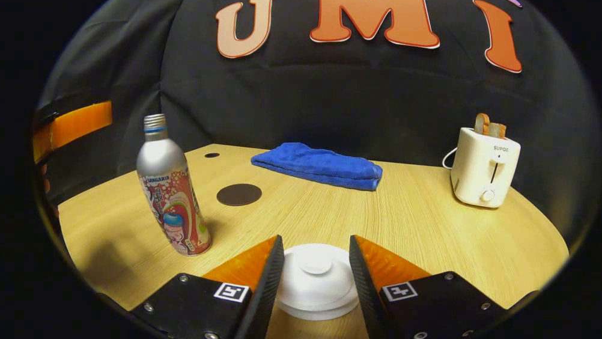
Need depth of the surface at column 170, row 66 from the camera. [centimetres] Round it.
65 centimetres

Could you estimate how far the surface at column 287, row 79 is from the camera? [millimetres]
527 millimetres

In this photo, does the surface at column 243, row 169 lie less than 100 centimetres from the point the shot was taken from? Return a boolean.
true

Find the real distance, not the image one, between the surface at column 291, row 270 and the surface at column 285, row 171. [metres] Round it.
0.39 metres

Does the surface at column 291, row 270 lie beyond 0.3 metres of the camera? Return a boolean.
false

